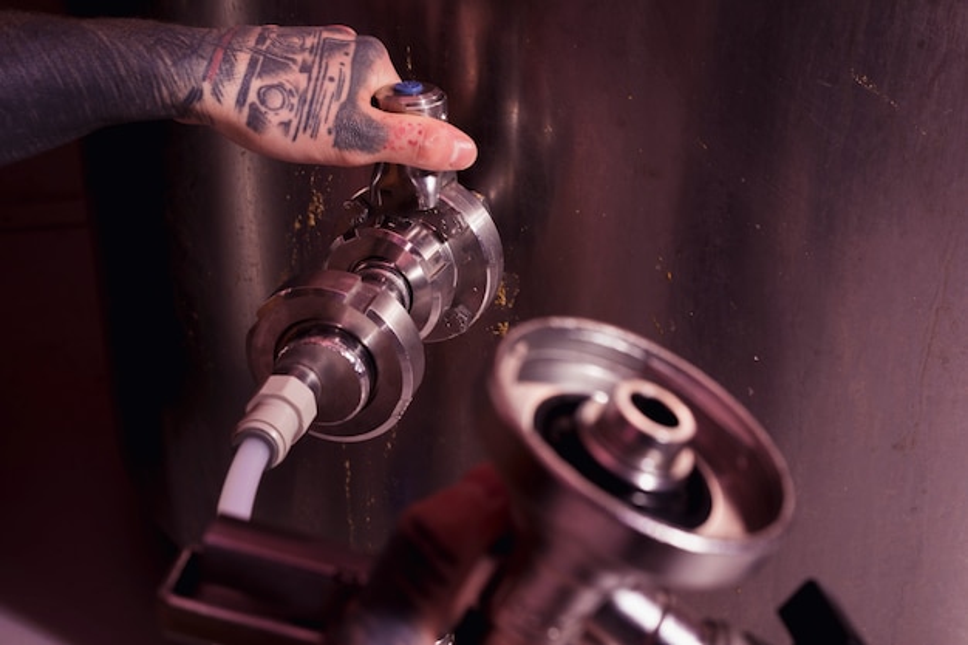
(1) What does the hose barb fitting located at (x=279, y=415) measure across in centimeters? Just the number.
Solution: 2.7
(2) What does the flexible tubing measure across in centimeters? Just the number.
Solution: 1.3
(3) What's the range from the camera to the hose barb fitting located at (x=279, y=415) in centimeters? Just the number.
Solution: 61.4
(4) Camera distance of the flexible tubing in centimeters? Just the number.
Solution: 60.0
